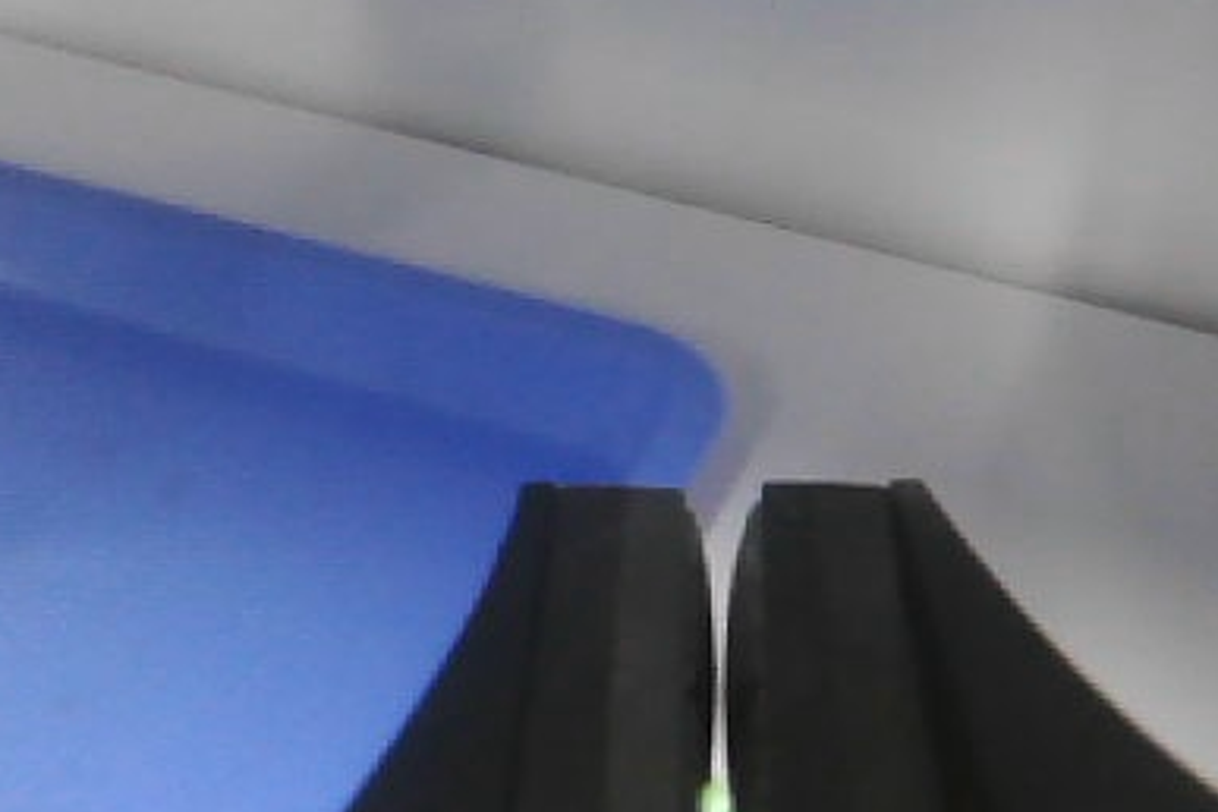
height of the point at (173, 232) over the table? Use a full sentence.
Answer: Measured up from the table, the point at (173, 232) is at 3.4 cm.
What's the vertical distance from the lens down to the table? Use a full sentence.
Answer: The lens's height over the table is 27.1 cm.
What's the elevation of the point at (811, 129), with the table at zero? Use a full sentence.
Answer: Measured up from the table, the point at (811, 129) is at 3.4 cm.
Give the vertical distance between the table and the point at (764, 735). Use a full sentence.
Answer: The point at (764, 735) is 20.3 cm above the table.
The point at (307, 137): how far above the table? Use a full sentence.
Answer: Relative to the table, the height of the point at (307, 137) is 0.0 cm.
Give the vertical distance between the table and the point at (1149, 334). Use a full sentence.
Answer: The point at (1149, 334) is 0.0 cm above the table.
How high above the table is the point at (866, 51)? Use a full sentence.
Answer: Relative to the table, the height of the point at (866, 51) is 6.8 cm.
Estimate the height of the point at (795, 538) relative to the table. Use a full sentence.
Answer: Measured up from the table, the point at (795, 538) is at 20.0 cm.
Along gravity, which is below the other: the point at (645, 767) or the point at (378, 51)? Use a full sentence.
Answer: Of the point at (645, 767) and the point at (378, 51), the point at (378, 51) is lower.
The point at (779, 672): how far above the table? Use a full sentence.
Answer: Relative to the table, the height of the point at (779, 672) is 20.3 cm.
